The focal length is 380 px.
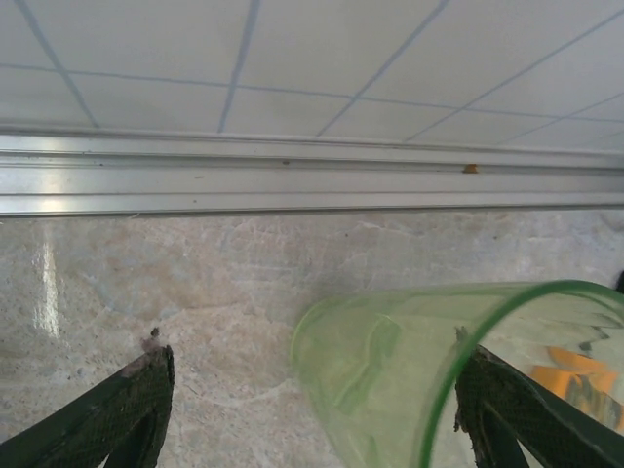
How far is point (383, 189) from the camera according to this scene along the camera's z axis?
0.900ft

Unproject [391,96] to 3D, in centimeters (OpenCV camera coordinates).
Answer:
(4.2, -7.4, 20.1)

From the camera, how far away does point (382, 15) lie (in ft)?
0.437

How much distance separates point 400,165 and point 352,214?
89 mm

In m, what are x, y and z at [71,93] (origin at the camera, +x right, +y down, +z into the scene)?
(-0.109, -0.065, 0.172)

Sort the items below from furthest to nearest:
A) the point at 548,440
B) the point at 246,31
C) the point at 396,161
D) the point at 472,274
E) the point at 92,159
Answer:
the point at 396,161 > the point at 472,274 > the point at 92,159 > the point at 246,31 > the point at 548,440

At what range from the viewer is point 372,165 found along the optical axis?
282 mm

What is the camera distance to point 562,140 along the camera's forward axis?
0.308 meters

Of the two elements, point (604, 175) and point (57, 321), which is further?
point (604, 175)

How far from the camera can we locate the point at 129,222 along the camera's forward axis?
0.612 ft

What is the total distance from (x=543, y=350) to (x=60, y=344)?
28.1 cm

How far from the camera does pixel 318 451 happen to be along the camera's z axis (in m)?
0.205

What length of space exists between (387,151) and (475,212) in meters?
0.077

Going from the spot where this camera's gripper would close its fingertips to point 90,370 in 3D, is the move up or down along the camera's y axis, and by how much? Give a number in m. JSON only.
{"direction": "down", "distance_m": 0.029}

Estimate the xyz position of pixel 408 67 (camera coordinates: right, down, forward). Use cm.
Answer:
(4.4, -7.6, 17.2)

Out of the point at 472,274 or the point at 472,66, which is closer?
the point at 472,66

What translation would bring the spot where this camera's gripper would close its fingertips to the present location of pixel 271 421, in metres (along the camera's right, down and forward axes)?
(-0.022, 0.064, 0.104)

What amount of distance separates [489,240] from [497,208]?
0.025m

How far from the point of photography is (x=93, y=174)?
21.7 centimetres

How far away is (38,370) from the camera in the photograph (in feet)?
0.557

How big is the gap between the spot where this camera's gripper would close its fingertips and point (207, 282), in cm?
11.4

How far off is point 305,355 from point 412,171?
16.8cm

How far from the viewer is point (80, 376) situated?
174 mm

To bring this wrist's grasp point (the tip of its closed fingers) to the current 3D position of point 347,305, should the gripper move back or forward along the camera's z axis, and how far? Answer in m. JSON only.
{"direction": "forward", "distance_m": 0.112}

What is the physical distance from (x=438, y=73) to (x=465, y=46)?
0.023 meters

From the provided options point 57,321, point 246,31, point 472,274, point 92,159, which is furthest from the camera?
point 472,274

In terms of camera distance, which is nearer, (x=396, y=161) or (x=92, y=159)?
(x=92, y=159)
